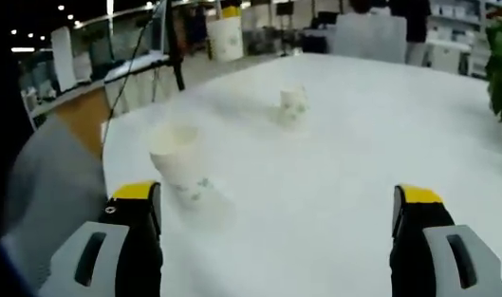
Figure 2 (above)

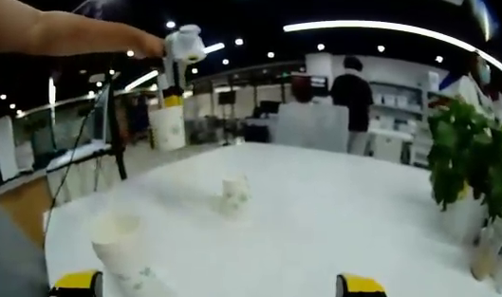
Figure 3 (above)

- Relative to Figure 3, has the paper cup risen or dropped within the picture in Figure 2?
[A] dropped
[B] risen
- [B] risen
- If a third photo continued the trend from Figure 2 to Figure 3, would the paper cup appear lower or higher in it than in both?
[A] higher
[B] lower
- [B] lower
